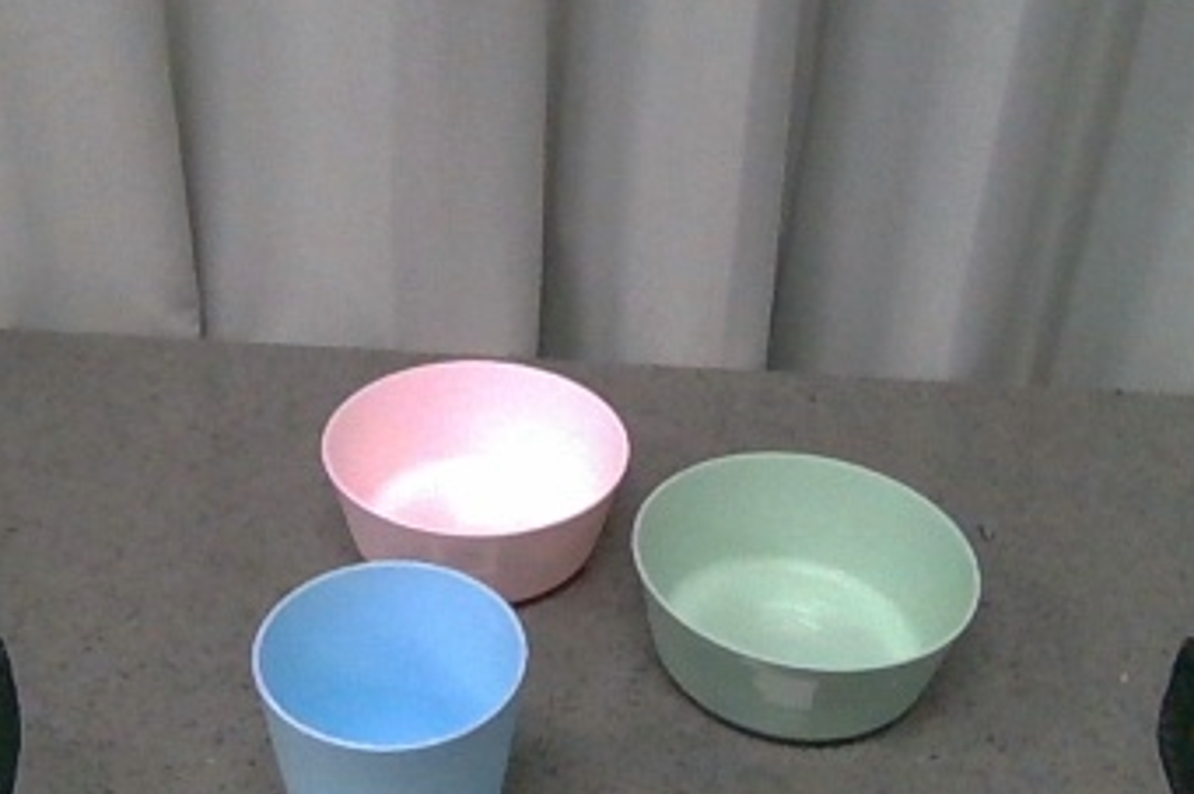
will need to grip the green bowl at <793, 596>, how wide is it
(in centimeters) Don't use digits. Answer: Twelve centimetres.
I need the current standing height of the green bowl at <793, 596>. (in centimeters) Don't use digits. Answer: Five centimetres.
